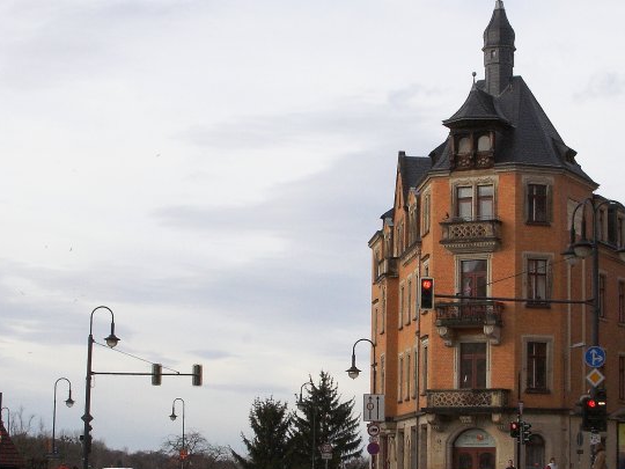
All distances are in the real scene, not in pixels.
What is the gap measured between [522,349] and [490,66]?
18.2 meters

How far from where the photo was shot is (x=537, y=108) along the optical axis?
72.7 meters

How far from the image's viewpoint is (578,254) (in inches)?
1391

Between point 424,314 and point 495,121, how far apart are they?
1043cm

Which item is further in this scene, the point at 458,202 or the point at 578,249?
the point at 458,202

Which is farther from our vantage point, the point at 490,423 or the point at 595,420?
the point at 490,423

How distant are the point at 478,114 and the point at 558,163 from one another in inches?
179

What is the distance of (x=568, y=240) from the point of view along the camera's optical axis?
6818cm

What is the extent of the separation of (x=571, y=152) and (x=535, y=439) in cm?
1570

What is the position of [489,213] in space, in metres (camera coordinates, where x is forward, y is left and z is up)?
(68.45, -8.48, 1.01)

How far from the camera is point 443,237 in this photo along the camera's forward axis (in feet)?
225

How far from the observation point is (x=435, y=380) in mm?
68192

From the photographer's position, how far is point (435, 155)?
73475 millimetres

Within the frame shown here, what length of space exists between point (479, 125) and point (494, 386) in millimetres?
12633

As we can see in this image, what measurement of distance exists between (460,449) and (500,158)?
46.3 feet

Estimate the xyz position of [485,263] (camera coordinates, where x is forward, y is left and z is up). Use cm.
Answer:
(6791, -825, -138)

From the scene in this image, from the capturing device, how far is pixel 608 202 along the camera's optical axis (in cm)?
6884

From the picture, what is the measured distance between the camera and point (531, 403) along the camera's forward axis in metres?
66.1

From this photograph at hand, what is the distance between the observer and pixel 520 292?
66601mm

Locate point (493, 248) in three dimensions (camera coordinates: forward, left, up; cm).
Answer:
(6759, -860, -66)
